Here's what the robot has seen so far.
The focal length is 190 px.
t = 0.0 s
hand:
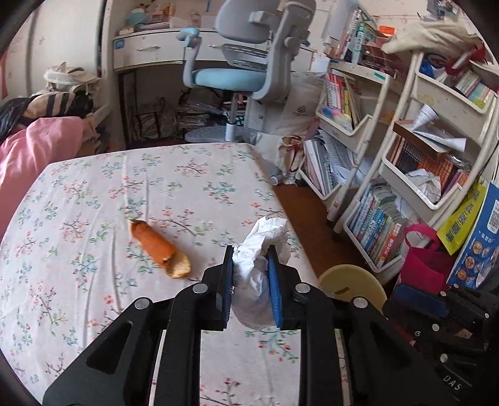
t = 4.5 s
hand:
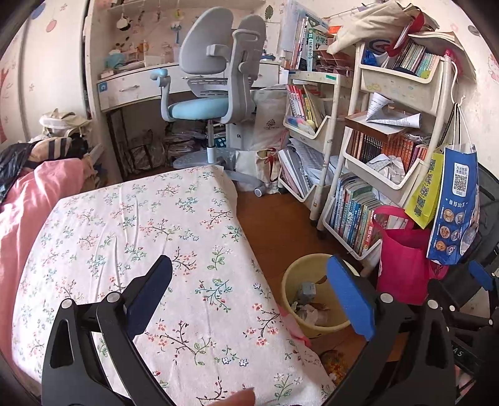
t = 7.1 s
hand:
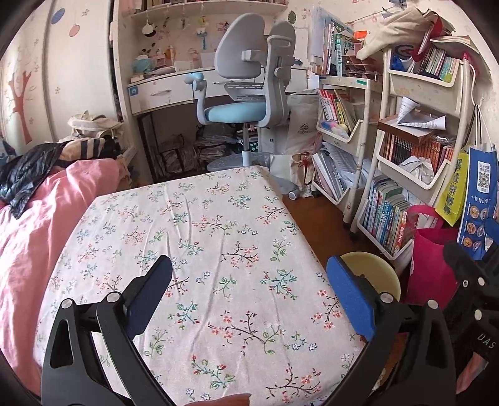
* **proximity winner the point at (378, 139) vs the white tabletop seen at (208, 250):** the white tabletop seen at (208, 250)
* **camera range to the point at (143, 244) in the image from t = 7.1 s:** 305 mm
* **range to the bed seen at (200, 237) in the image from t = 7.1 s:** 317 mm
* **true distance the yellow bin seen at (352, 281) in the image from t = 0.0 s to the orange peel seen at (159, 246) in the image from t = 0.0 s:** 469 mm
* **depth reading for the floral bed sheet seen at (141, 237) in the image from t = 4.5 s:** 295 mm
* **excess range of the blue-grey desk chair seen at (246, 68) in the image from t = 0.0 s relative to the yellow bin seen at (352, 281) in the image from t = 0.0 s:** 158 mm
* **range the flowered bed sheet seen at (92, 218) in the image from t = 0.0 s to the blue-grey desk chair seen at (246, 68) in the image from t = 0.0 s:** 669 mm
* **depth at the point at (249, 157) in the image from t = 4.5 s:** 1026 mm
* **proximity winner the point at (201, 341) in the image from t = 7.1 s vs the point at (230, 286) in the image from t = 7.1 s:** the point at (201, 341) in the image from t = 7.1 s
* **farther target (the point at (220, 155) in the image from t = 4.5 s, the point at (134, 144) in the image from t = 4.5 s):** the point at (134, 144) in the image from t = 4.5 s
